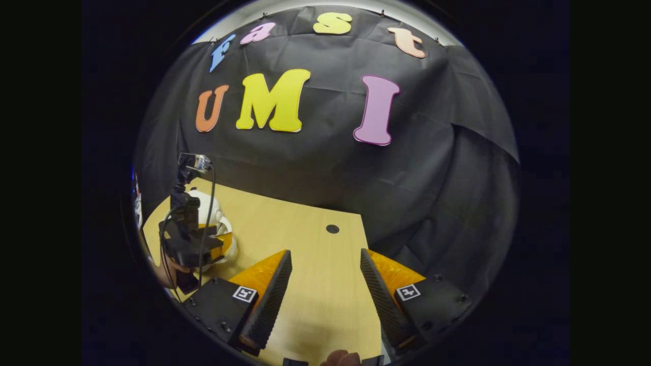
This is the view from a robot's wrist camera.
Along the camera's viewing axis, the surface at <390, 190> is 77.2 cm out.
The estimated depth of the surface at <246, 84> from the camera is 54.1 cm.
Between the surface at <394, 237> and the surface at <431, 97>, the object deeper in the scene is the surface at <394, 237>.
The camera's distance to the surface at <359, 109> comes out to 59.8 cm.
